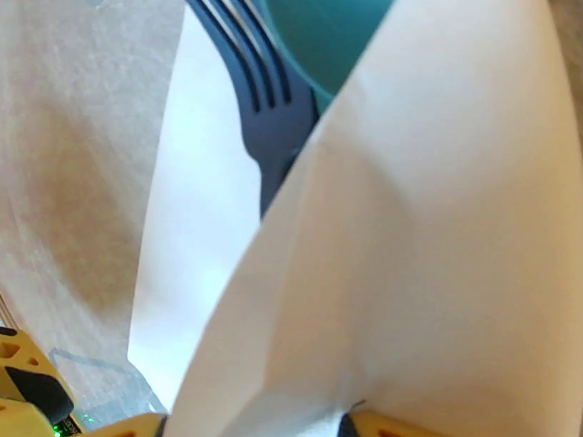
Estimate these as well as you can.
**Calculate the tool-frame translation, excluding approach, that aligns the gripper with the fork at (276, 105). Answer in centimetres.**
To center the fork at (276, 105) on the tool axis, the gripper moves 0.4 cm right and 5.4 cm up.

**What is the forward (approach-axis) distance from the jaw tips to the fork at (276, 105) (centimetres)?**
The along-axis distance from the fingertips to the fork at (276, 105) works out to 3.5 cm.

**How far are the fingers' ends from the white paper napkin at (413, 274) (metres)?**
Right now, the white paper napkin at (413, 274) is 0.046 m from the gripper tips.

